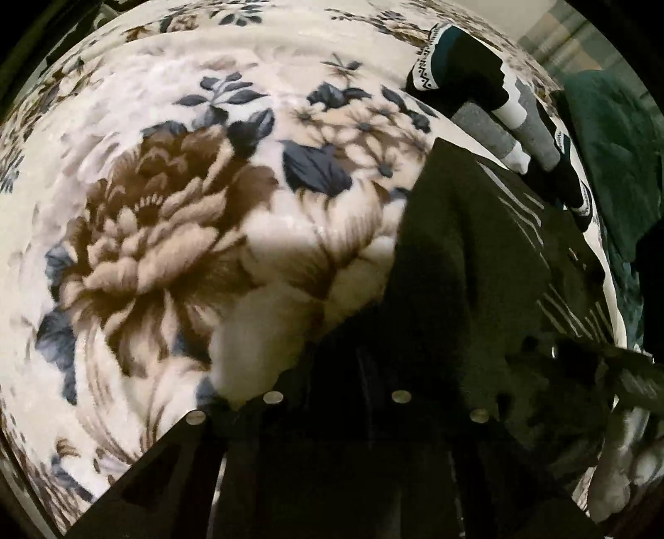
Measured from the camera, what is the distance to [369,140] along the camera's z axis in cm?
15.5

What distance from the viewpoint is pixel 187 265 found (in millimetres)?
113

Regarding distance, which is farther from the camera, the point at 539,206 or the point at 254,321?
the point at 539,206

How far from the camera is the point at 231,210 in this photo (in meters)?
0.12

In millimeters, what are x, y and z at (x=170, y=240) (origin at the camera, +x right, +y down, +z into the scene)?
(-85, -22, 112)

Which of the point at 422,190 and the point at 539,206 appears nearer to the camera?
the point at 422,190

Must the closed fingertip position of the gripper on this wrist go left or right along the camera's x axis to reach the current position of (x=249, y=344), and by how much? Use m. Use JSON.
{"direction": "left", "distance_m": 0.040}

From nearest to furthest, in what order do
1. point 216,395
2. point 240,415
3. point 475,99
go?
point 240,415
point 216,395
point 475,99

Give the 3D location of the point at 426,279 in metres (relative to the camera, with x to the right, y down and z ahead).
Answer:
(0.052, -0.002, 0.134)

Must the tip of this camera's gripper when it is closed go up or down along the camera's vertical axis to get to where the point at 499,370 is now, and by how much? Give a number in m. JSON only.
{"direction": "down", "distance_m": 0.026}

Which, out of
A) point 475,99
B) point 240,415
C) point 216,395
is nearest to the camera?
point 240,415

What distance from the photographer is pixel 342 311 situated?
13.0 centimetres

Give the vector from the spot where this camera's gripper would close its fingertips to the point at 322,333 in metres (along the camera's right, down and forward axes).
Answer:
(-0.005, -0.009, -0.005)

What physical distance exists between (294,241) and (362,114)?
0.12 m

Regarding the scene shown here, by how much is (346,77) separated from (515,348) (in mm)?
257

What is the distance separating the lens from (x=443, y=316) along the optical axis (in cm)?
12.9

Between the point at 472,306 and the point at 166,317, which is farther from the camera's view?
the point at 472,306

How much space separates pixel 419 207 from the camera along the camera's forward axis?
0.491ft

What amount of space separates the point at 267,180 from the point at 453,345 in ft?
0.46

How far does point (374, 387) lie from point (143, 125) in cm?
21.5

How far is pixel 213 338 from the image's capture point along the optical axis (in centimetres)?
11.0

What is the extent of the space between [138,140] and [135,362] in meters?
0.14

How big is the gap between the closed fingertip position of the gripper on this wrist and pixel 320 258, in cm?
4.7

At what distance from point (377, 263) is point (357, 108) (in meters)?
0.12

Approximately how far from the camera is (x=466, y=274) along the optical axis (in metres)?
0.14

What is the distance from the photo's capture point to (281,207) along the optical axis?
130 millimetres

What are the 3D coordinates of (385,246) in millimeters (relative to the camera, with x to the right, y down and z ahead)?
(30, -21, 143)
